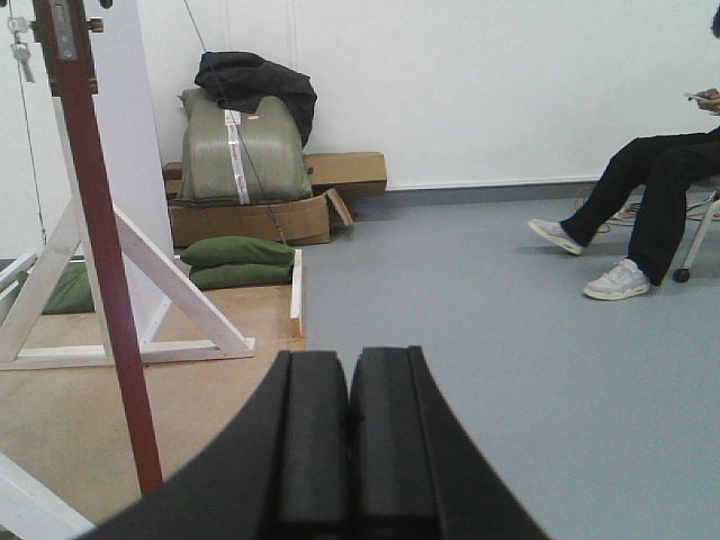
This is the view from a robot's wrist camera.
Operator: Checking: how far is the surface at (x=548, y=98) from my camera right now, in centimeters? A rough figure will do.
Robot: 319
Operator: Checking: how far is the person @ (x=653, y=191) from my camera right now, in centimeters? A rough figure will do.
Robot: 217
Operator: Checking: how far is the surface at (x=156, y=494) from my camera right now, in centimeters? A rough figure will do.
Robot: 8
